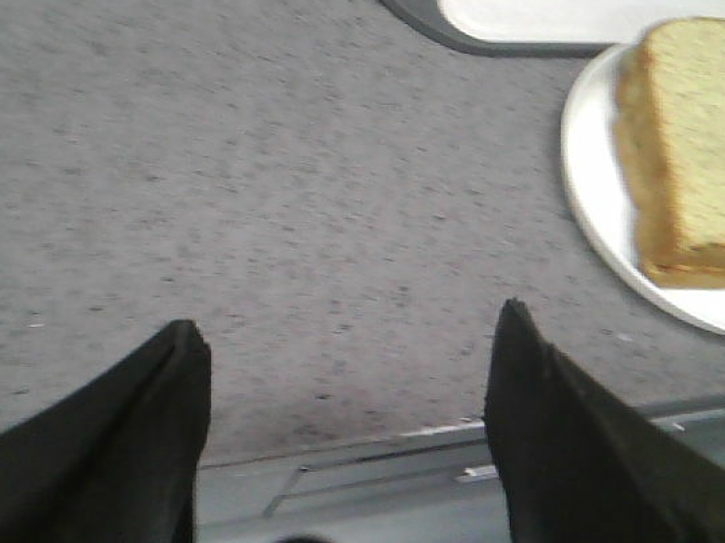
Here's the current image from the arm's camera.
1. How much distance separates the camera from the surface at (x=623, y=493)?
7.6 centimetres.
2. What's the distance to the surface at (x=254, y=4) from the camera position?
35.1 centimetres.
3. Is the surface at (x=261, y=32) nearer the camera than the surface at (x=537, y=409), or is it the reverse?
The surface at (x=537, y=409).
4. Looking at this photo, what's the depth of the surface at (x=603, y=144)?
34.3 centimetres.
